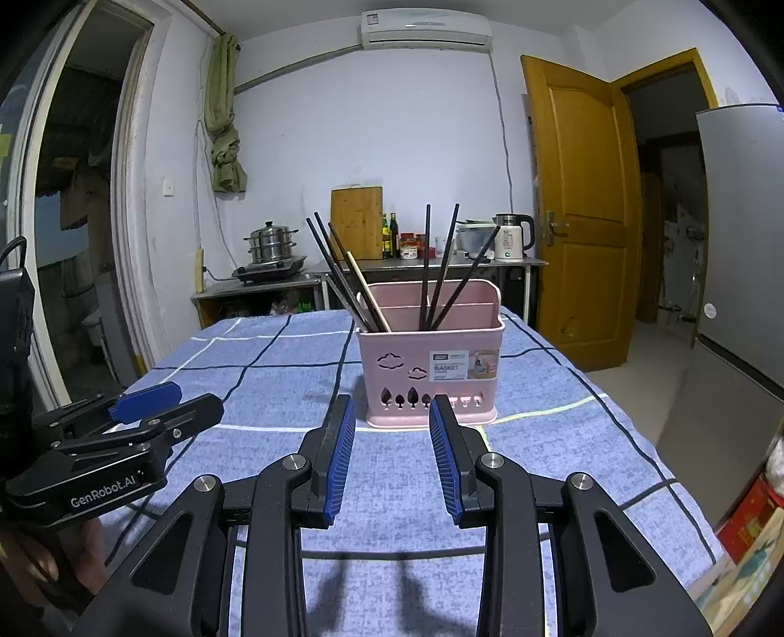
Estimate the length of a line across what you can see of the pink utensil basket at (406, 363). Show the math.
True size ≈ 13.6 cm
Edge pixels: (361, 356), (499, 351)
Size in pixels = √((499 - 361)² + (356 - 351)²) = 138 px
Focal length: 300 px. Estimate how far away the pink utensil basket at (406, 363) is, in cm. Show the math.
Distance = focal length × true size / size in pixels = 300 × 13.6 / 138 = 29.6 cm
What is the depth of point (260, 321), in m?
0.708
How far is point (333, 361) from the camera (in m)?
0.468
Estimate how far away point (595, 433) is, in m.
0.251
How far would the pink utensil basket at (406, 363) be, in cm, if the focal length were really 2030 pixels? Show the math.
Distance = focal length × true size / size in pixels = 2030 × 13.6 / 138 = 200.1 cm
